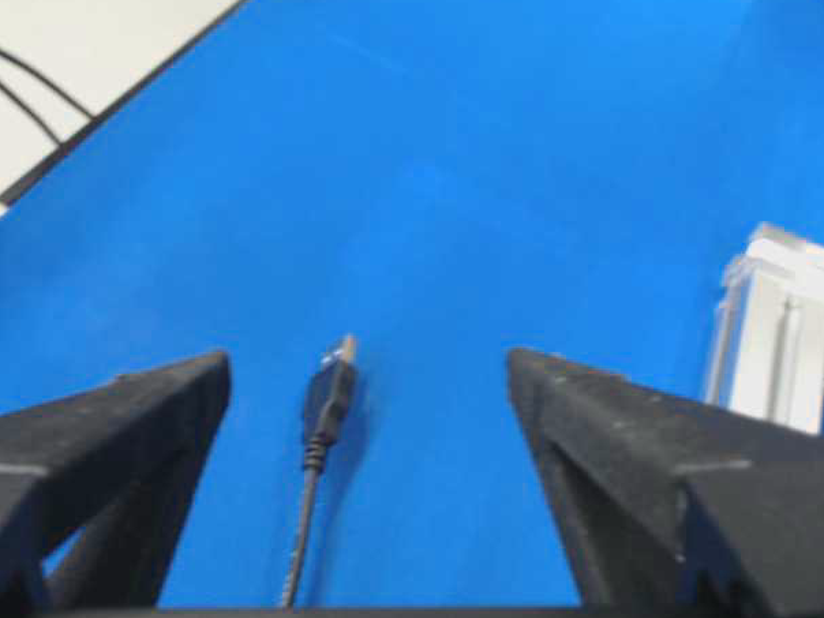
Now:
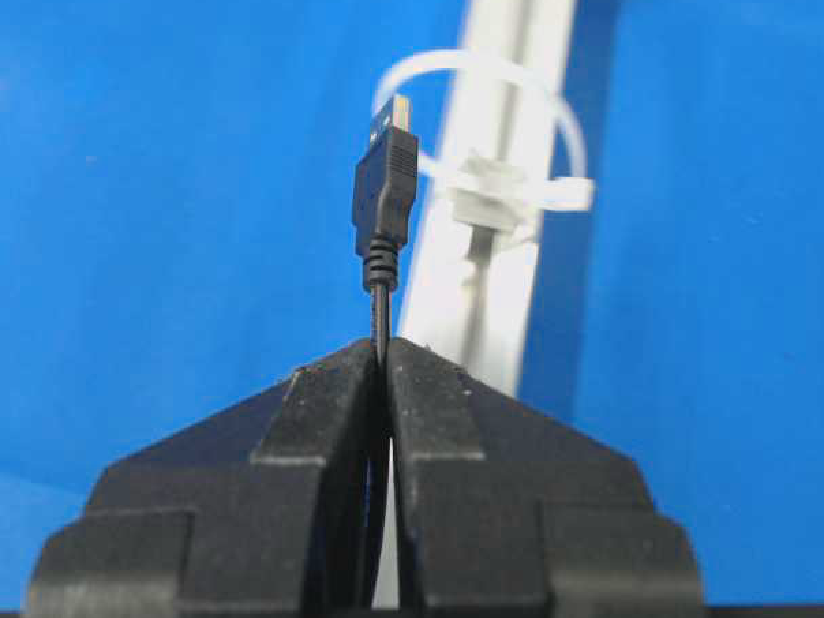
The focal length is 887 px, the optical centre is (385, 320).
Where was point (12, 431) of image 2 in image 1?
out of view
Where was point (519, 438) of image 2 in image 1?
on the gripper
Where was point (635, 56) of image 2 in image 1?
out of view
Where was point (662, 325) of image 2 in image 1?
out of view
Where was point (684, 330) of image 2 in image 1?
out of view
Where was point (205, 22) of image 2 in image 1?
[448, 373]
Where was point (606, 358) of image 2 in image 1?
out of view
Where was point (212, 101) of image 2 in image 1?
[446, 457]
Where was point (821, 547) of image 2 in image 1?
out of view
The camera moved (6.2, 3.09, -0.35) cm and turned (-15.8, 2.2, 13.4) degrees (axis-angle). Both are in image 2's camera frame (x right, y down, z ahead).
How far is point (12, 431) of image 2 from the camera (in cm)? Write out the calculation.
Match in image 1: out of view, so can't triangulate
Depth by eye ≈ 22.4 cm
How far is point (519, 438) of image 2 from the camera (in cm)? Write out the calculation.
Match in image 1: it moves with the camera, so can't triangulate
Depth by eye ≈ 10.0 cm
